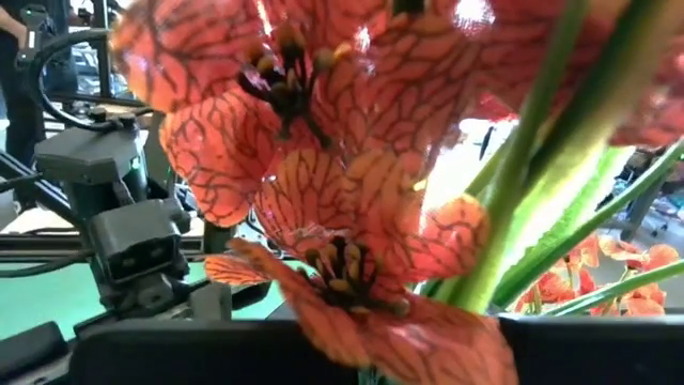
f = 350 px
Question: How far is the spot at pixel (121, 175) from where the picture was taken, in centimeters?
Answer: That's 24.6 cm.

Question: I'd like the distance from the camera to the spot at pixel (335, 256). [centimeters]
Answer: 7.4 cm.

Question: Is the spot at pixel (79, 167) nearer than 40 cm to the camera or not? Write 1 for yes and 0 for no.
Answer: 1

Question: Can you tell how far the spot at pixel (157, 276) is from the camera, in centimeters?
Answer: Looks like 24.0 cm.

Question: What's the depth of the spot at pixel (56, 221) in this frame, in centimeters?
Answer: 62.2 cm.

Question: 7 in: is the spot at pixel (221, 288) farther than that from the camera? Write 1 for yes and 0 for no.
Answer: 1

